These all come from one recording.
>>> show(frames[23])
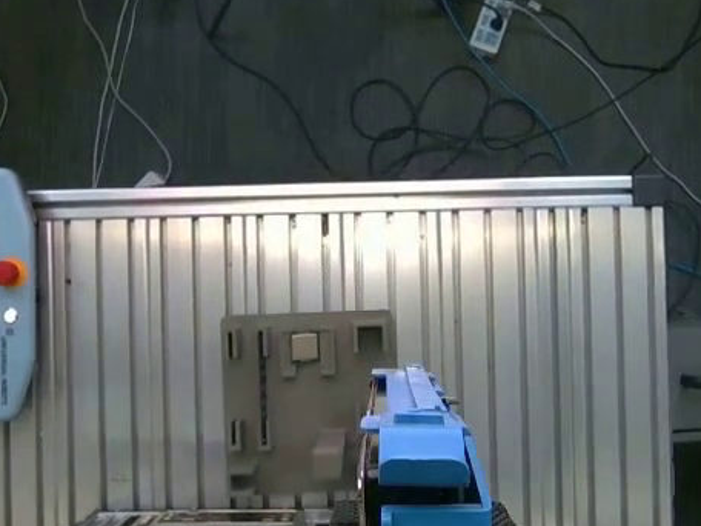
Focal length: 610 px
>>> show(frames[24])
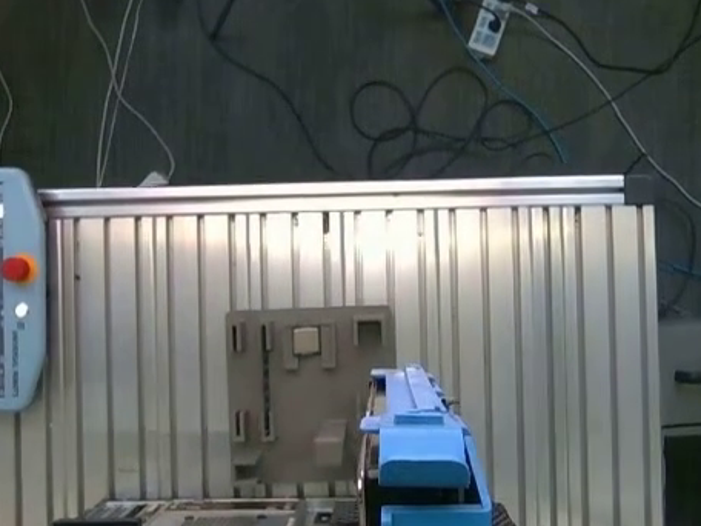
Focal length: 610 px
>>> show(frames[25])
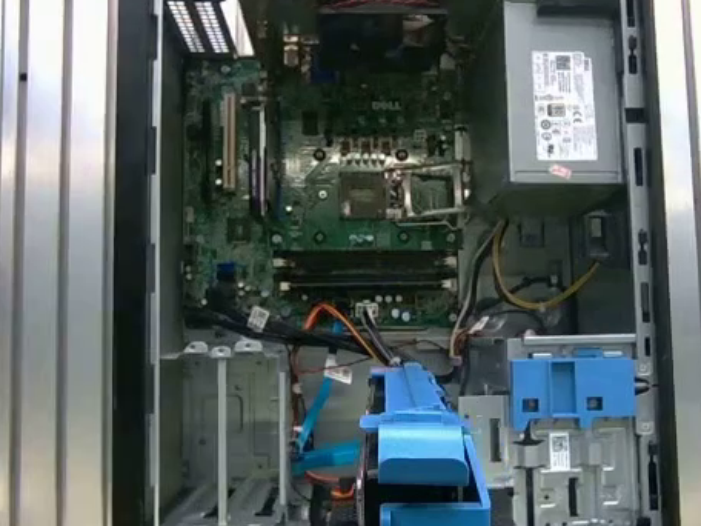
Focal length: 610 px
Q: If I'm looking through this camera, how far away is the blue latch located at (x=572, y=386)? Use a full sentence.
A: The blue latch located at (x=572, y=386) has a depth from the camera of 388 millimetres.
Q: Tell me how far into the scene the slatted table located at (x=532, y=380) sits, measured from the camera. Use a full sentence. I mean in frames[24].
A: The estimated depth of the slatted table located at (x=532, y=380) from the camera is 756 millimetres.
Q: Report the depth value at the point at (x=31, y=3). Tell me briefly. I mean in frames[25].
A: The scene depth at the point at (x=31, y=3) is 594 millimetres.
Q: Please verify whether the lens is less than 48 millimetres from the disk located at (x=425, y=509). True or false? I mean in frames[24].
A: false
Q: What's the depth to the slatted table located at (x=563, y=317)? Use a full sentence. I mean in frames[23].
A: The estimated depth of the slatted table located at (x=563, y=317) from the camera is 737 millimetres.
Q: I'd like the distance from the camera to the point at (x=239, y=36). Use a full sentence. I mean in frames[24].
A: Measured from the camera, the point at (x=239, y=36) is 1678 millimetres away.
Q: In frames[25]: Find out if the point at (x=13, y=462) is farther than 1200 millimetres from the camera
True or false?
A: false
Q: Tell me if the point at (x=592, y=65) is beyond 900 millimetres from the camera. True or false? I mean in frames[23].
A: true
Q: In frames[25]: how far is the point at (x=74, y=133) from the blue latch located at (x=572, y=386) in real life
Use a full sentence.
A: The distance separating the blue latch located at (x=572, y=386) and the point at (x=74, y=133) is roughly 487 millimetres.
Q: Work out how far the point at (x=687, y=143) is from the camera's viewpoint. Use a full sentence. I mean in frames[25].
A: From the look of it, the point at (x=687, y=143) is 587 millimetres from the camera.
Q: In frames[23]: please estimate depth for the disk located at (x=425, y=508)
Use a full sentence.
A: Looking through the camera, the disk located at (x=425, y=508) is about 118 millimetres away.
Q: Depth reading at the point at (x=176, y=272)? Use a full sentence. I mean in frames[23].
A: The point at (x=176, y=272) has a depth from the camera of 761 millimetres.
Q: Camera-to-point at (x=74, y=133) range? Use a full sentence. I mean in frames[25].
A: The point at (x=74, y=133) lies at roughly 579 millimetres from the camera.
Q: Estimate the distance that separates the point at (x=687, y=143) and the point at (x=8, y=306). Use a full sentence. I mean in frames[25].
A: distance from the point at (x=687, y=143) to the point at (x=8, y=306) is roughly 659 millimetres
